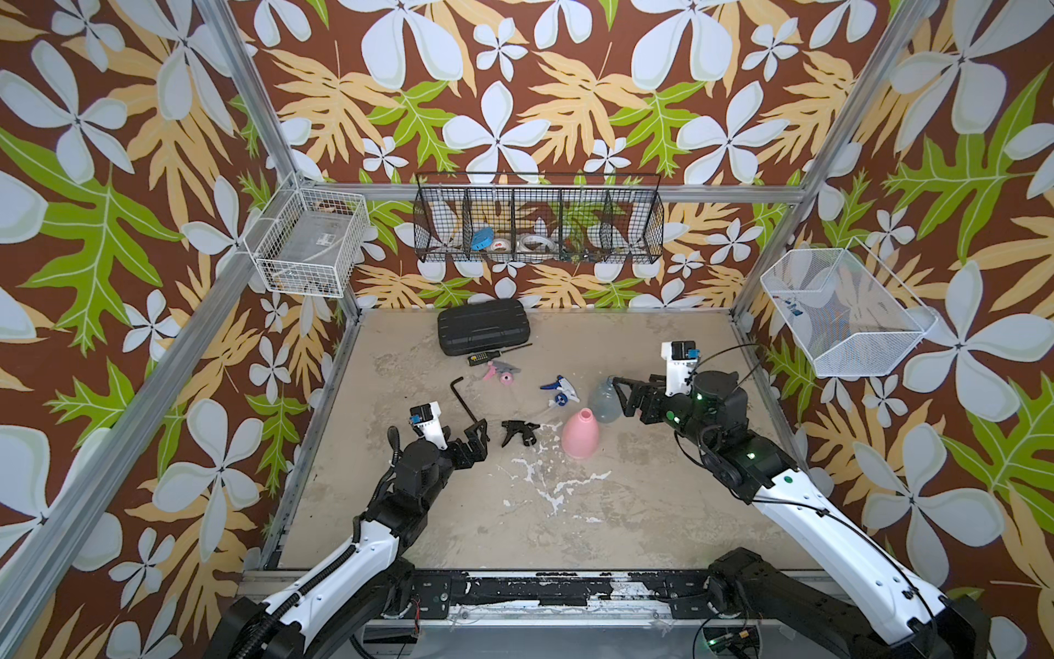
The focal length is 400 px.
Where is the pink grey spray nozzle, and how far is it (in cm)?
(506, 372), 106.9 cm
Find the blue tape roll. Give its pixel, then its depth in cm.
(480, 238), 98.9 cm
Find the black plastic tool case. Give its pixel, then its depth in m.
(488, 325), 1.114 m
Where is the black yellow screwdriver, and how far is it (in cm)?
(482, 357), 109.7 cm
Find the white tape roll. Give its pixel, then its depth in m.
(537, 242), 1.005 m
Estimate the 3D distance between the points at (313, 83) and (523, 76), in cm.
41.6
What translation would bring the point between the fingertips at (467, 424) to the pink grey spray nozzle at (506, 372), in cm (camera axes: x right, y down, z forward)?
7.1, -9.9, 22.5
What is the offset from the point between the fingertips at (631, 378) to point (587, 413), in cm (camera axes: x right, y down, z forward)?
-6.8, 8.1, 9.4
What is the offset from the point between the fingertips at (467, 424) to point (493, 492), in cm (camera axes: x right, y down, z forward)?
5.1, 16.3, 6.0
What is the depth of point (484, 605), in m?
0.75
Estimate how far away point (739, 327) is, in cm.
125.9
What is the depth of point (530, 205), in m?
0.96
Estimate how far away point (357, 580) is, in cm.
53.0
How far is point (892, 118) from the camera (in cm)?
75.3
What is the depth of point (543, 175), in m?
0.94
